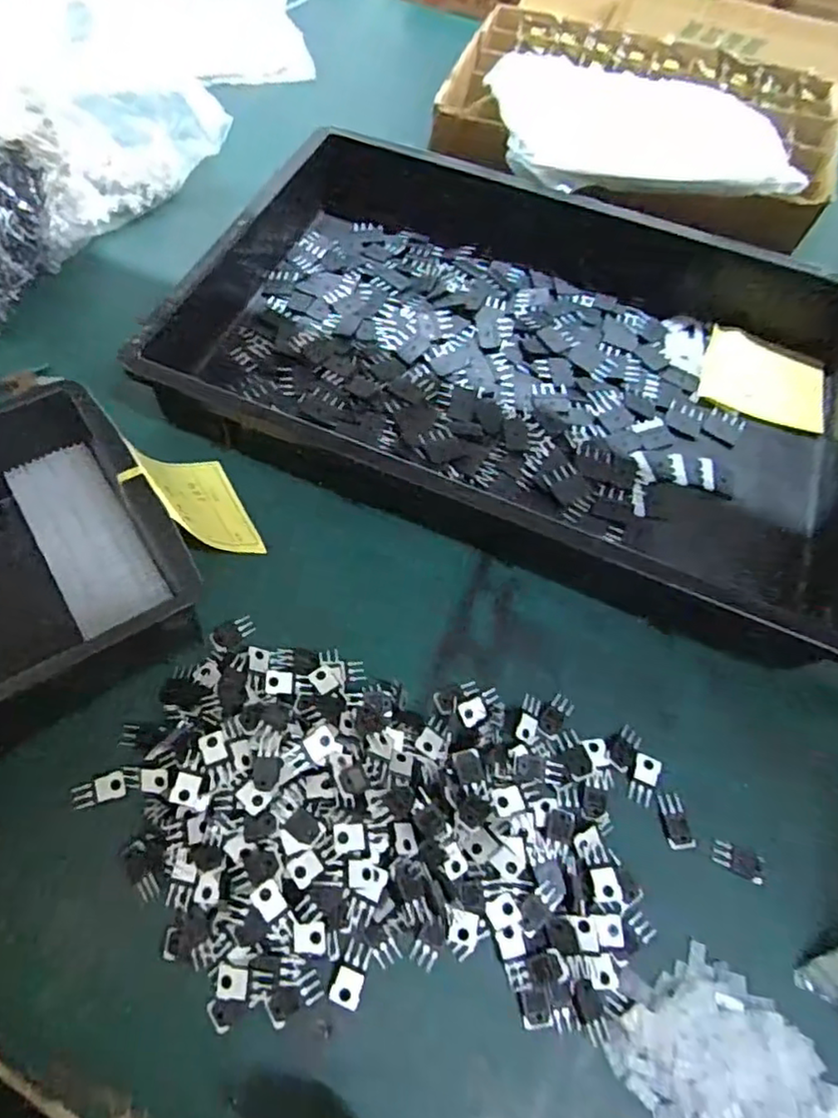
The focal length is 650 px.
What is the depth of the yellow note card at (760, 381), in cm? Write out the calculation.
Edges: (702, 359), (824, 401)
Physical size ≈ 11.6 cm
Size in the image = √((824 - 702)² + (401 - 359)²) = 129 px
Depth = focal length × physical size / size in the image = 650 × 11.6 / 129 = 58.4 cm
